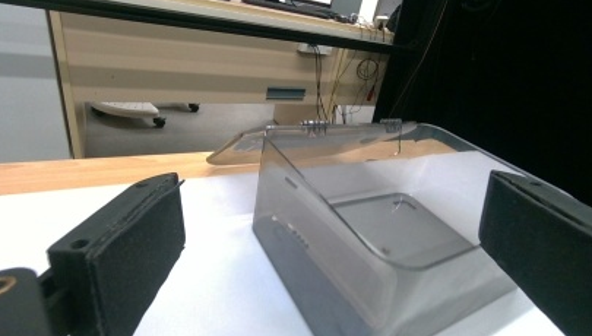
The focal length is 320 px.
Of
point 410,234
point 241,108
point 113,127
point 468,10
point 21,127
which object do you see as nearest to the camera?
point 410,234

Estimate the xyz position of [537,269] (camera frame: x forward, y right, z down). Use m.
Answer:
(0.075, 0.057, 0.024)

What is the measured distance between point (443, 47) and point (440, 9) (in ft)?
0.544

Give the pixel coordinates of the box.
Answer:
(369, 231)

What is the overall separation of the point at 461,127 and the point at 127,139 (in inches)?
64.39

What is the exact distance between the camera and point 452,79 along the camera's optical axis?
1485 millimetres

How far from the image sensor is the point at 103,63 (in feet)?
3.739

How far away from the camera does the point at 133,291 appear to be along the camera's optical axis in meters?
0.067

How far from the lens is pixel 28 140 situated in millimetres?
1120

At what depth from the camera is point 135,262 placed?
6.8 cm

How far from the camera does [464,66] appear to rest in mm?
1448

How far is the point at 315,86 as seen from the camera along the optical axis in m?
1.598

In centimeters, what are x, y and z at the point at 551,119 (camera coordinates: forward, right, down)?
(113.9, 93.6, -17.9)

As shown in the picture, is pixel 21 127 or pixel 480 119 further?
pixel 480 119

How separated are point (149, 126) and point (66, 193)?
63.96 inches

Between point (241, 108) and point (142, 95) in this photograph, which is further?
point (241, 108)

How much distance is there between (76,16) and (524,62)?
1620 mm

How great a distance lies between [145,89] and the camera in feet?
4.129
